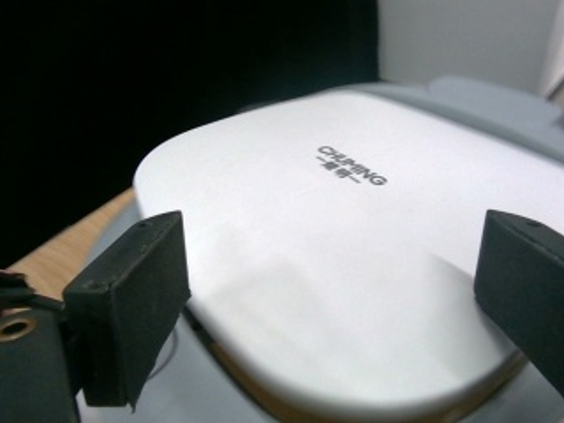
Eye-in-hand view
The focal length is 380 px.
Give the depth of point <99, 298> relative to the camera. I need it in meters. 0.065
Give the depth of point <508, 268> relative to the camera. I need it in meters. 0.086
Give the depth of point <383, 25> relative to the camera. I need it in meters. 1.713
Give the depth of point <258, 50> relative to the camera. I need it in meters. 1.384
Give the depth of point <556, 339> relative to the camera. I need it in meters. 0.072
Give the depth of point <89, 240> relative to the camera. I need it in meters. 0.582
